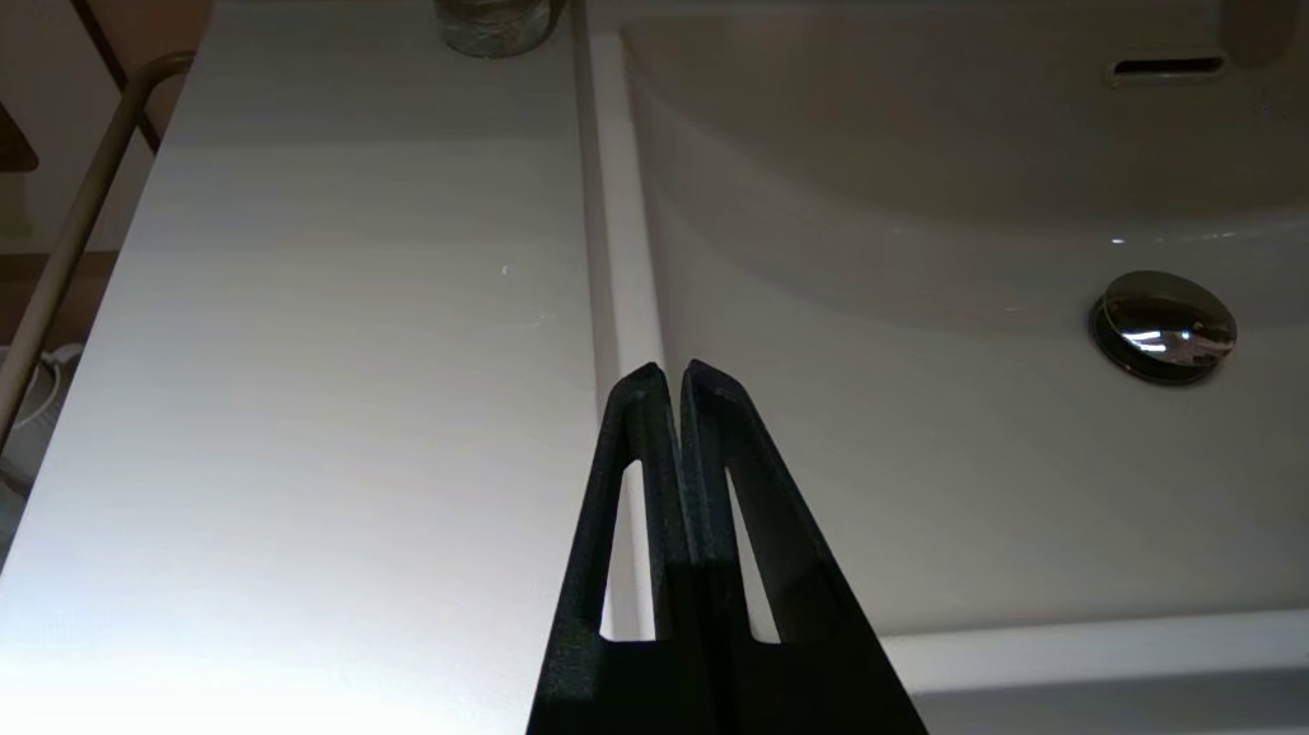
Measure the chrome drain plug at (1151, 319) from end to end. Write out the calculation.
Actual size ≈ 6.7 cm
Opposite edges: (1108, 287), (1215, 367)
Size in the image = sqrt((1215 - 1108)^2 + (367 - 287)^2) = 134 px
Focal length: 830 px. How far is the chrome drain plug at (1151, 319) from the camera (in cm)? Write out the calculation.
Depth = focal length * actual size / size in the image = 830 * 6.7 / 134 = 41.5 cm
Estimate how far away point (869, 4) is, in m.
0.413
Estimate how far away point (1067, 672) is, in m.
0.220
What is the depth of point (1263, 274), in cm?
47.4
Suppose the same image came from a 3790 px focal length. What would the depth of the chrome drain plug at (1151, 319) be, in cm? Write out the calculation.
Depth = focal length * actual size / size in the image = 3790 * 6.7 / 134 = 189.5 cm
